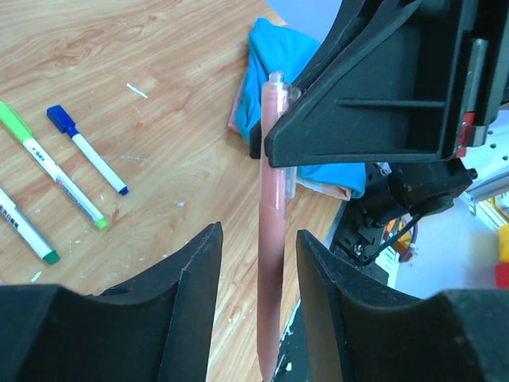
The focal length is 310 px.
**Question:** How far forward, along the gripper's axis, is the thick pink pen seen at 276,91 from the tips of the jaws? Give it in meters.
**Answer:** 0.024 meters

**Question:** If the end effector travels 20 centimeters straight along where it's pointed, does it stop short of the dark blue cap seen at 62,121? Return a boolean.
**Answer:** false

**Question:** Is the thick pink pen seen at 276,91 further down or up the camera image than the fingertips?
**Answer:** up

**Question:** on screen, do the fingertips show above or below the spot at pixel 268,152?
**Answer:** below

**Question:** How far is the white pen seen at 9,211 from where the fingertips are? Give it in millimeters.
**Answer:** 211 millimeters

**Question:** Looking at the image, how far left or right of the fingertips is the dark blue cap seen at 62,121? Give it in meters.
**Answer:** left: 0.185 meters

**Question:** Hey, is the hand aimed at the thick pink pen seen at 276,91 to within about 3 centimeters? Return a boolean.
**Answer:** false

